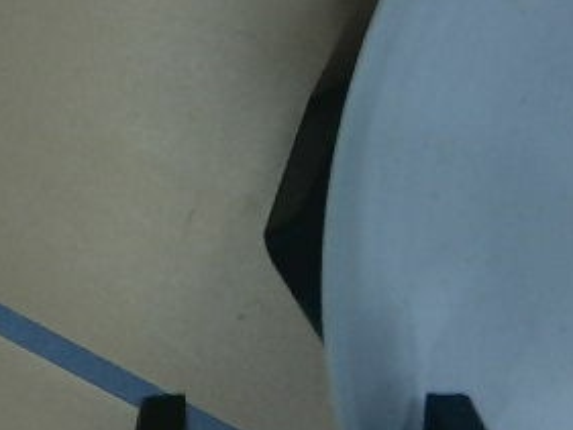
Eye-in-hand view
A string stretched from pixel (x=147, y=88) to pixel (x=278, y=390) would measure 3.6 inches.
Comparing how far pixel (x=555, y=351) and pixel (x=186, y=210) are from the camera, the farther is pixel (x=186, y=210).
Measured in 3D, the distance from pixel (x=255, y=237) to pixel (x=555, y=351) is 3.4 inches.
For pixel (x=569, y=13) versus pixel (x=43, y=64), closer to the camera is pixel (x=569, y=13).
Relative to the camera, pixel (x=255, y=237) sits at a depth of 9.7 inches.
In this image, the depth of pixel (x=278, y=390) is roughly 10.5 inches.
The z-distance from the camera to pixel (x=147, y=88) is 9.2 inches.
